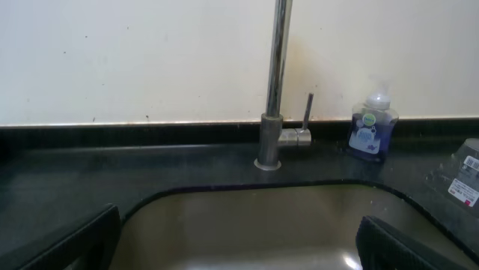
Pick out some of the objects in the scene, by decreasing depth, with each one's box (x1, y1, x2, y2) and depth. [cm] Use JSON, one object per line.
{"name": "clear plastic container", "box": [347, 81, 399, 162], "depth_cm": 45.1}
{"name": "metal sink", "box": [110, 184, 479, 270], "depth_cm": 41.8}
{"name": "chrome faucet", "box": [254, 0, 313, 170], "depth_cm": 40.3}
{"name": "clear plastic container", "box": [426, 139, 479, 218], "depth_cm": 36.4}

